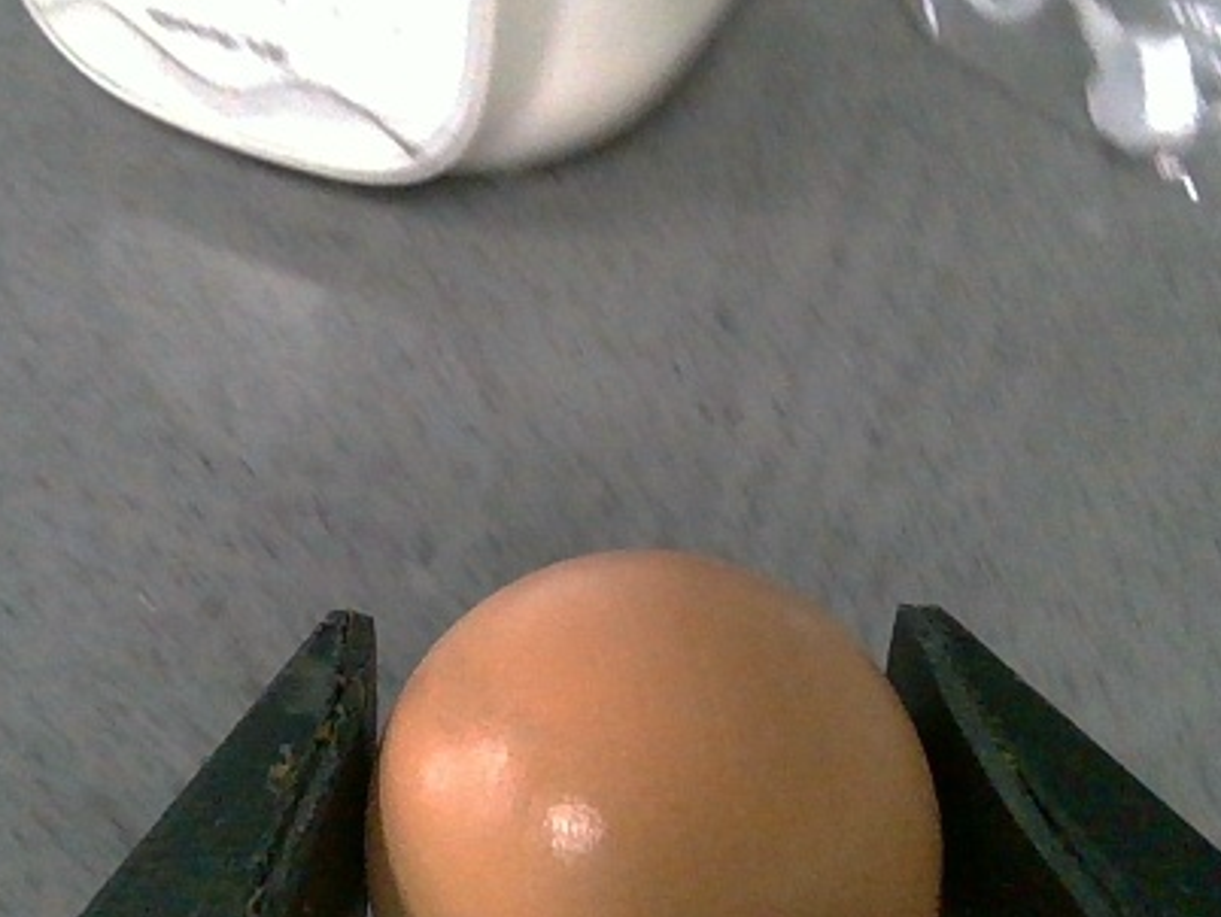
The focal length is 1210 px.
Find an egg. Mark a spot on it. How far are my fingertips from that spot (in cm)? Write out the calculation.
Where the fingertips would meet: at (601, 652), depth ≈ 10.0 cm
Egg: at (657, 848), depth ≈ 7.5 cm
Ahead = object depth - fingertip depth = 7.5 - 10.0 = -2.5 cm
Right of the fingertips ≈ 0.1 cm
Down from the fingertips ≈ 0.7 cm
Distance = √(ahead² + right² + down²) = √((-2.5)² + 0.1² + 0.7²) = 2.6 cm
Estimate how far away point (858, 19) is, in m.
0.419
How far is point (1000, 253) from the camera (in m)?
0.341
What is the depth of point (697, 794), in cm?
7.6
